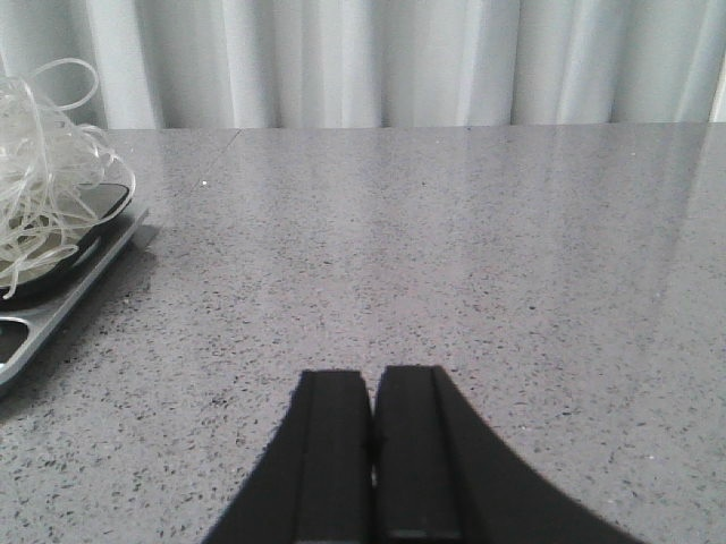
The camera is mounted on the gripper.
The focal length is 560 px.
Could you estimate how far pixel (653, 112) is from the camera? A rough figure will do.
68 cm
Could you estimate how far pixel (634, 237) is from the camera? A rough figure will do.
38 cm
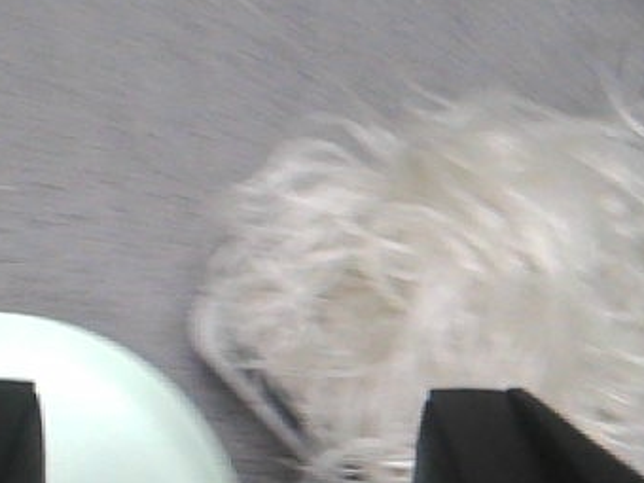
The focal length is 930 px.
Could you estimate how far pixel (357, 256) is from the camera? A rough figure will do.
31 cm
Could you estimate how far pixel (122, 214) is from the camera? A rough figure will do.
39 cm
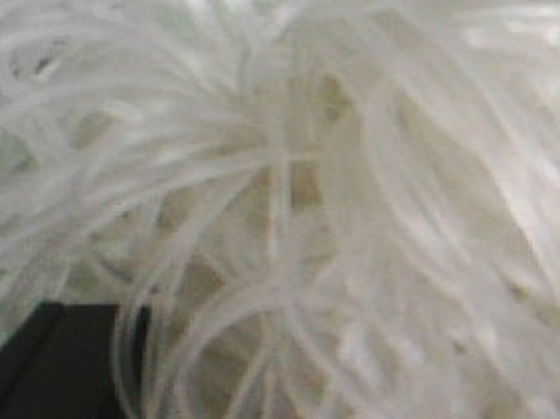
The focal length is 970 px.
Could you estimate how far pixel (18, 291) is from the camera? A rough figure will do.
13 cm
Could you estimate how far pixel (444, 238) is from the camera? A rough figure will do.
10 cm
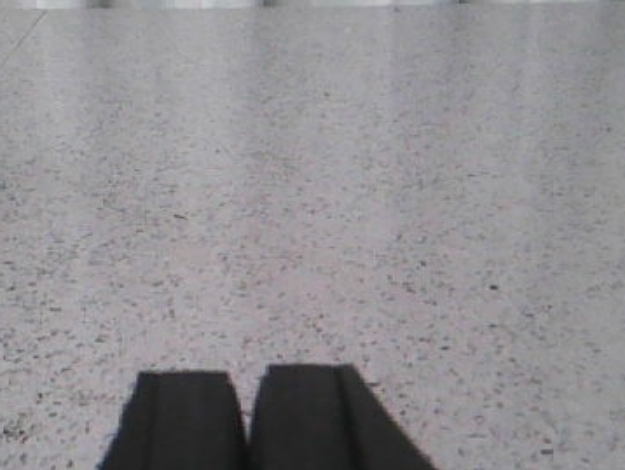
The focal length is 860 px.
Could you estimate how far pixel (475, 287) is from the camera? A rough figure will do.
31 cm
Could you estimate how far pixel (379, 357) is from the camera? A rough figure will do.
27 cm
